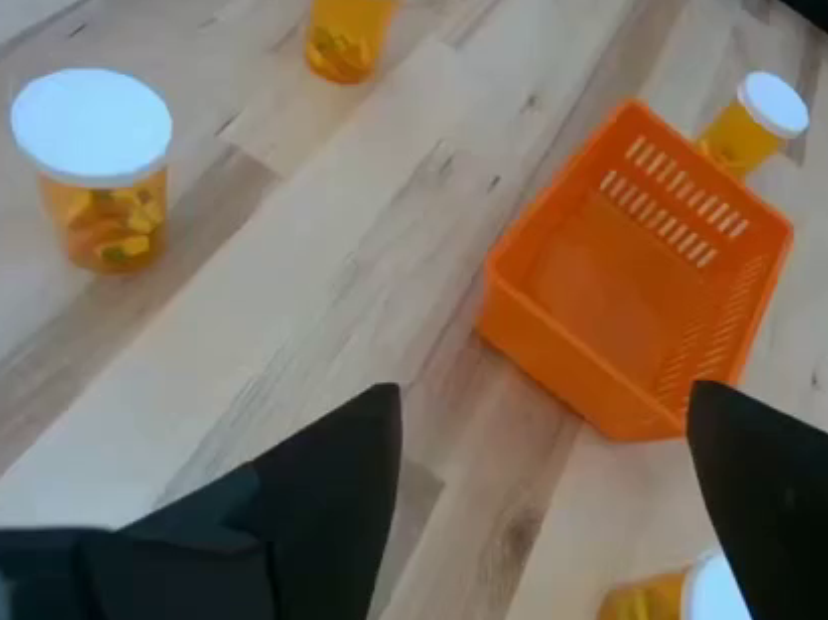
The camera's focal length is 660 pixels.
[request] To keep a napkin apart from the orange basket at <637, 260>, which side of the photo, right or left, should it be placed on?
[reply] left
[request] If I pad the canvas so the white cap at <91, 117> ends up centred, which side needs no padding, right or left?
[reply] right
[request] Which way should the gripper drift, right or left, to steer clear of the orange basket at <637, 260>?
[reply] left
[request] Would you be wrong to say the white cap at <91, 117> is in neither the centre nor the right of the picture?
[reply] no
